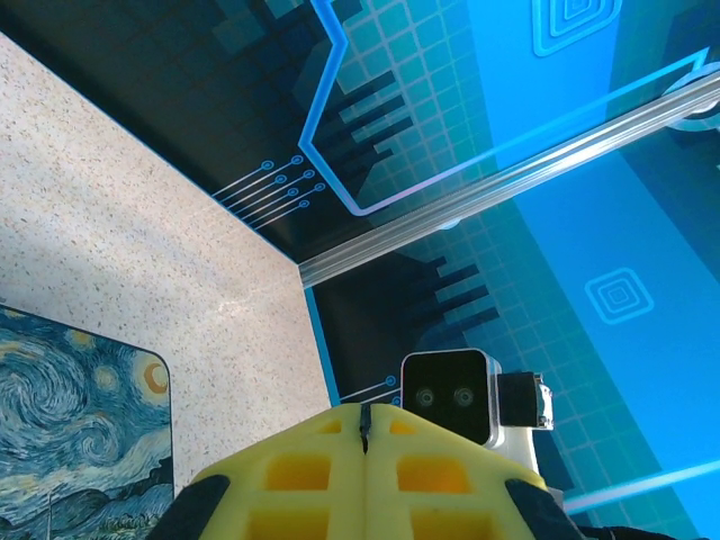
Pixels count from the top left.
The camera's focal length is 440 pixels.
**Question:** Report the depth difference of the point at (567, 394) with respect to the point at (135, 514). Measure in metres. Leave out the unit.
**Answer:** 0.42

**Question:** Tell me if the point at (72, 315) is beyond 0.2 m from the camera.
**Answer:** Yes

**Question:** How far from the camera would you say the point at (154, 317) is? Measure in metres. Leave out the unit.
**Answer:** 0.41

**Question:** Find the distance between the point at (613, 230) and the camera. Measure in metres. Leave out the unit.
**Answer:** 0.70

